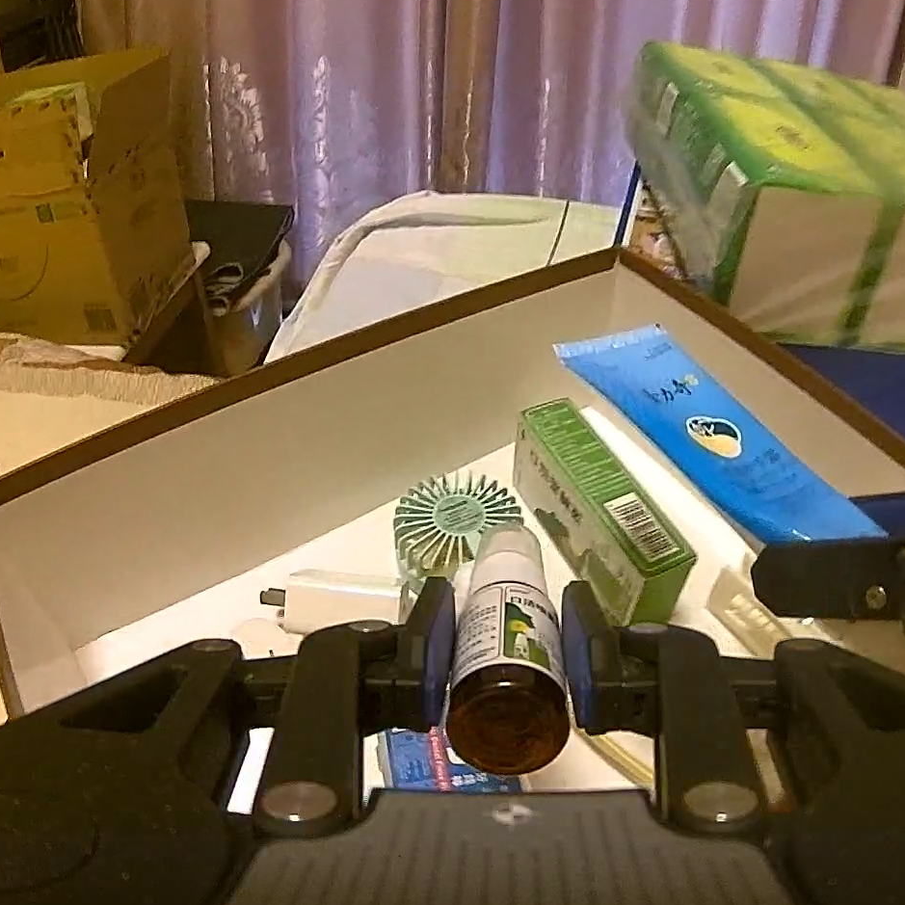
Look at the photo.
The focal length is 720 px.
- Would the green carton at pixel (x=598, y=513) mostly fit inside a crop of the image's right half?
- Yes.
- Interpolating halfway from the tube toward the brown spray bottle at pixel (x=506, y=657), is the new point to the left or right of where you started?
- Left.
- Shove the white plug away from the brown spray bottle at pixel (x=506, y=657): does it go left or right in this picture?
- Left.
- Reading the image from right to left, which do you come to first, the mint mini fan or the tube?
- The tube.
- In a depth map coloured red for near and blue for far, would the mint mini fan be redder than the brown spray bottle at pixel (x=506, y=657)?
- No.
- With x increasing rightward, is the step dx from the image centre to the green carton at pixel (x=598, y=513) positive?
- Yes.
